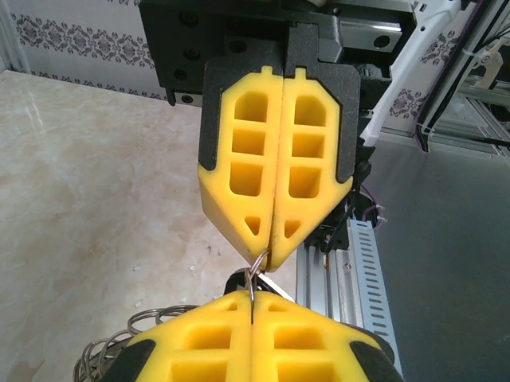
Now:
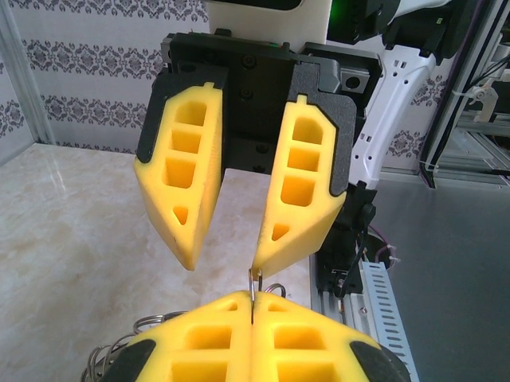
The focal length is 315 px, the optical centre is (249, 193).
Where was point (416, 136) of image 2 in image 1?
[417, 96]
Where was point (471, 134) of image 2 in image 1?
[469, 101]
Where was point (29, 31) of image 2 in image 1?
out of view
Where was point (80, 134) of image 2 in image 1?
[59, 65]
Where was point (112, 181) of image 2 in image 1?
[95, 118]
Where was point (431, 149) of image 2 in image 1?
[430, 111]
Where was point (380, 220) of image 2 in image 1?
[371, 179]
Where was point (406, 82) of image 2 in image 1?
[422, 29]
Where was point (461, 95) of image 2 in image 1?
[471, 55]
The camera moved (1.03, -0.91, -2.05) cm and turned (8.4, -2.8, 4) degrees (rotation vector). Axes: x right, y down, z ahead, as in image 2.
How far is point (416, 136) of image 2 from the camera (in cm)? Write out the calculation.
Match in image 1: (417, 96)
Lens distortion: small
Without the rotation = (417, 96) rotated by (-8.4, 2.8, -4) degrees = (425, 131)
Disparity in x = 425 − 416 = 9 px, too small to triangulate
Depth by eye ≈ 74.0 cm
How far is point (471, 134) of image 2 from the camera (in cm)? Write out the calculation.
Match in image 1: (469, 101)
Lens distortion: small
Without the rotation = (469, 101) rotated by (-8.4, 2.8, -4) degrees = (479, 132)
Disparity in x = 479 − 471 = 8 px, too small to triangulate
Depth by eye ≈ 100.6 cm
